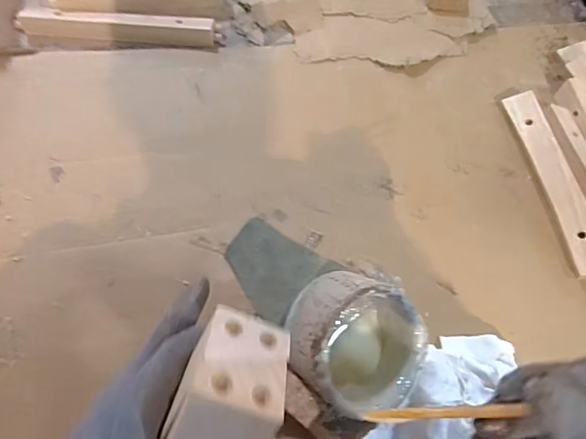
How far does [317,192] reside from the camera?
546 millimetres

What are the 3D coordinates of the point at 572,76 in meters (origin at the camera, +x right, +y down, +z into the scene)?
(0.384, -0.198, 0.620)

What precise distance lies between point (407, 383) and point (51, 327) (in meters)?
0.355

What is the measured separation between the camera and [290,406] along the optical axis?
323 millimetres

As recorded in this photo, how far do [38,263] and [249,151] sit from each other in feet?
0.849

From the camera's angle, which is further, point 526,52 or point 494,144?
point 526,52

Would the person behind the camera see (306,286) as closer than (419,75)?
Yes

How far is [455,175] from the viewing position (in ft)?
1.903

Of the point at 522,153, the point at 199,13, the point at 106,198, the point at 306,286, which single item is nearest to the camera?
the point at 306,286

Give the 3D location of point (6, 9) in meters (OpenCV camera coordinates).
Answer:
(-0.368, -0.272, 0.598)

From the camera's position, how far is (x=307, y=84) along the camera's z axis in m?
0.613

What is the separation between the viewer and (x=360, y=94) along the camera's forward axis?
0.607 metres

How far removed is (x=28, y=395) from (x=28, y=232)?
0.166 meters

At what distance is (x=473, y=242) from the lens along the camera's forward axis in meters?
0.550

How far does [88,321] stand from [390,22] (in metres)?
0.561

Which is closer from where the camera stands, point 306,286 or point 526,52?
point 306,286

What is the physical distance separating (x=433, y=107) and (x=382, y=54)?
106 millimetres

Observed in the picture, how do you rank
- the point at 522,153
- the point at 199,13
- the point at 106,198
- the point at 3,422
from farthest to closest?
the point at 199,13 > the point at 522,153 > the point at 106,198 > the point at 3,422

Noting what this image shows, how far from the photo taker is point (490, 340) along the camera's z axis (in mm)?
471

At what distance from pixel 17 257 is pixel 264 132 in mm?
304

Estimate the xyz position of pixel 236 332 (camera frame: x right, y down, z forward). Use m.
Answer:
(-0.027, 0.054, 0.230)

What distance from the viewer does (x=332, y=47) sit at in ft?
2.121

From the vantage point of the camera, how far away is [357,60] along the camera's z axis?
25.00 inches
